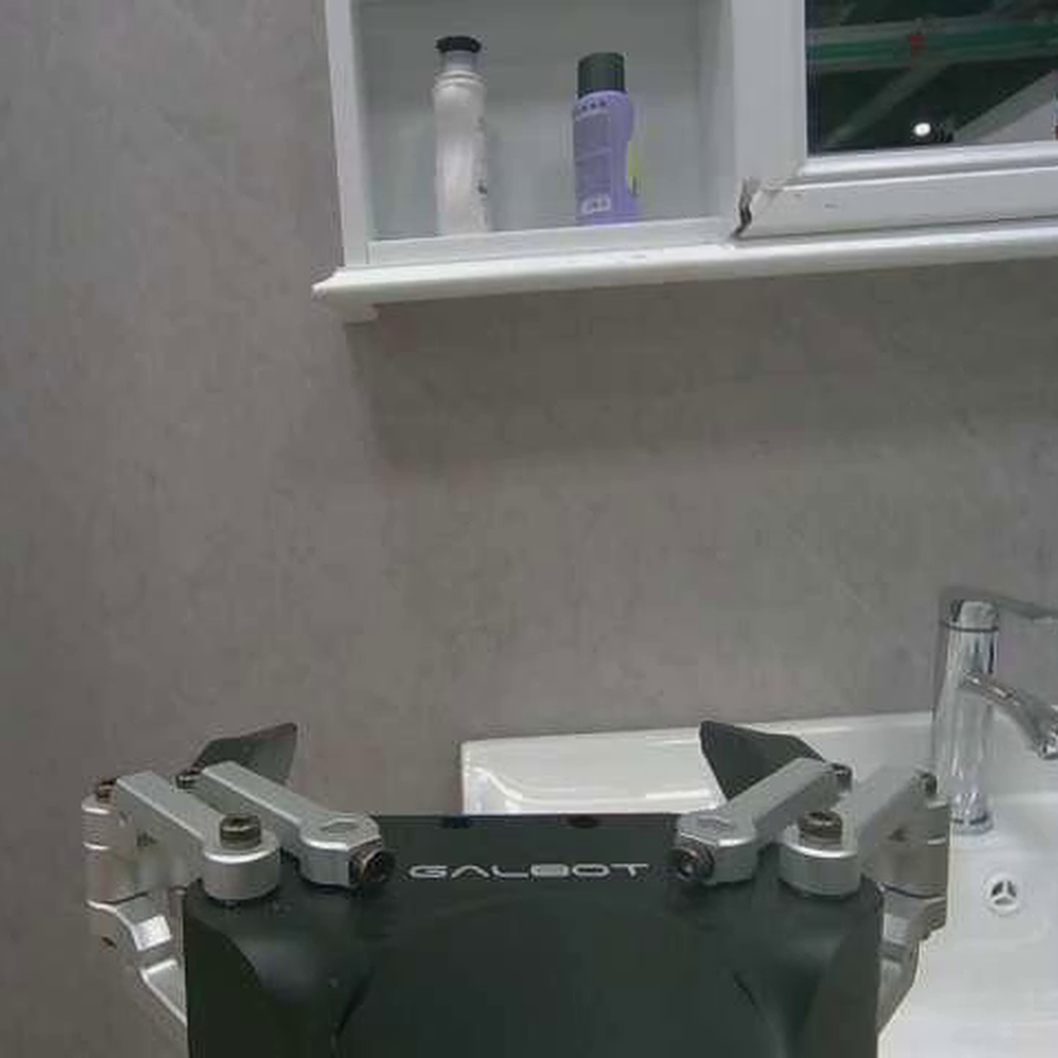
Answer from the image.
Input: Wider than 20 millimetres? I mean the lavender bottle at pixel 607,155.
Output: yes
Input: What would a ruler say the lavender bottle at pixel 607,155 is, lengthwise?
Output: approx. 119 millimetres
